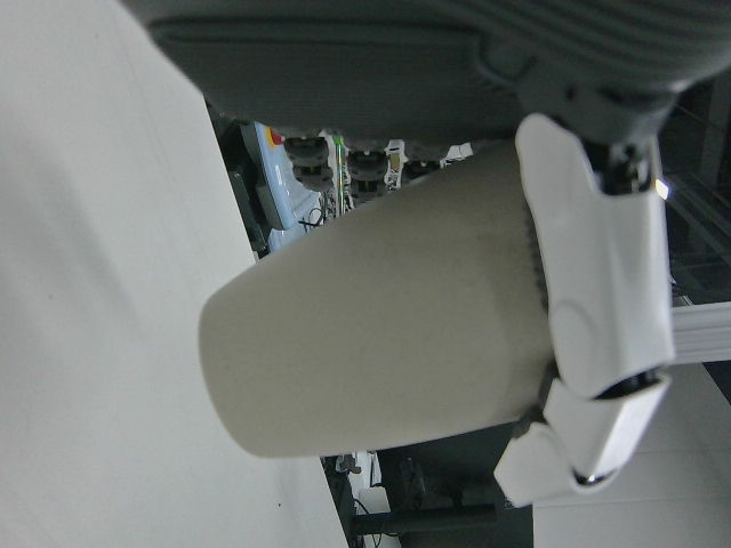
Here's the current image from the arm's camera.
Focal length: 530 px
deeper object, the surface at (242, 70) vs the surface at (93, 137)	The surface at (93, 137)
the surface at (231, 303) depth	13cm
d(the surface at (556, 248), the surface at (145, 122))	40cm
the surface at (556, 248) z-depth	8cm
